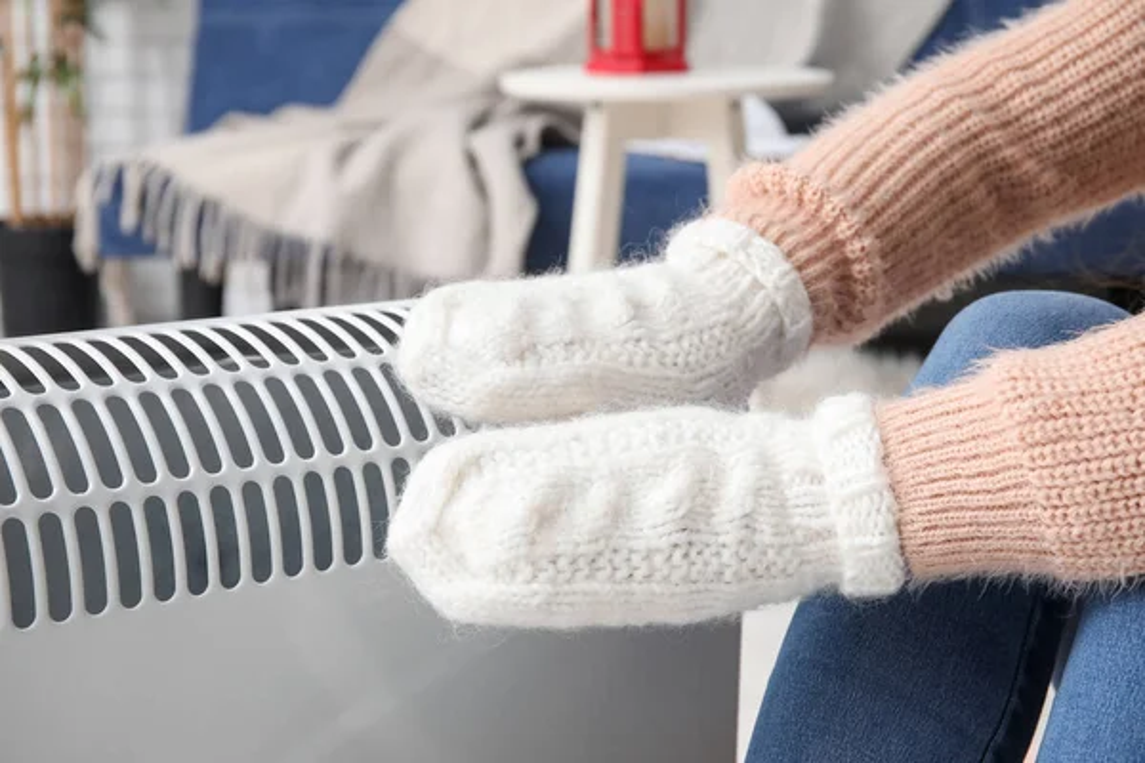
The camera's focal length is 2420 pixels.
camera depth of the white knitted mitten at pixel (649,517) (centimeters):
114
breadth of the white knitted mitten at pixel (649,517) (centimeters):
10
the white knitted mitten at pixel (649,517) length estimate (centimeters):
24
